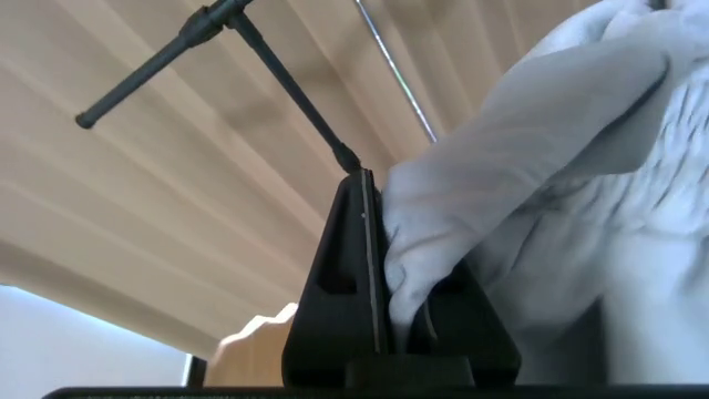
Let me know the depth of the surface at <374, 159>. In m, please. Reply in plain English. In camera coordinates, the surface at <374, 159> has a depth of 1.017 metres.
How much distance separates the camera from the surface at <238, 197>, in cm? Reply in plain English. From where the picture was taken, the surface at <238, 197> is about 105.1 centimetres away.
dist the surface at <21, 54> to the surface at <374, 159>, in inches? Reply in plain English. In the real scene, the surface at <21, 54> and the surface at <374, 159> are separated by 31.1 inches, point to point.
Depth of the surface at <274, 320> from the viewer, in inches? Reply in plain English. The z-distance from the camera to the surface at <274, 320> is 62.1 inches.
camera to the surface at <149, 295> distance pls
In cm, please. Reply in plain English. The depth of the surface at <149, 295> is 131.2 centimetres.
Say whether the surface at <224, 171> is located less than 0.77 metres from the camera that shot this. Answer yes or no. No.
